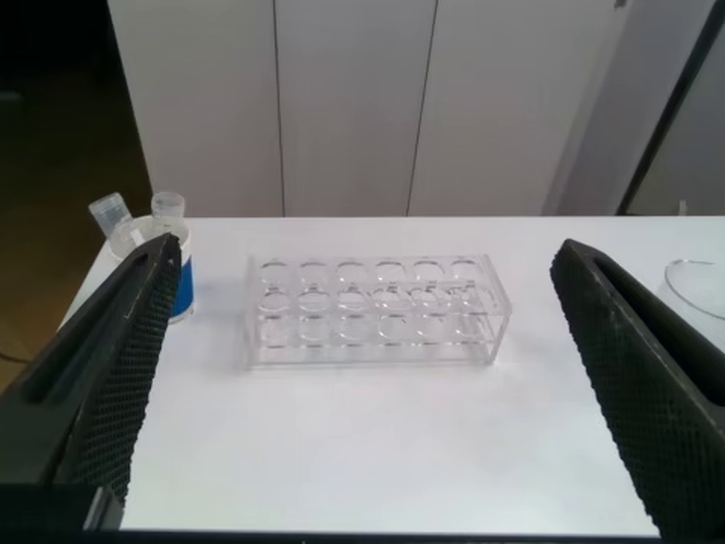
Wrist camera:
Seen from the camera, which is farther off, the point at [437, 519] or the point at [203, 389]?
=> The point at [203, 389].
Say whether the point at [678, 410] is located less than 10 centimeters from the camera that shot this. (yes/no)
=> Yes.
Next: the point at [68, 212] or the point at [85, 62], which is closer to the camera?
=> The point at [68, 212].
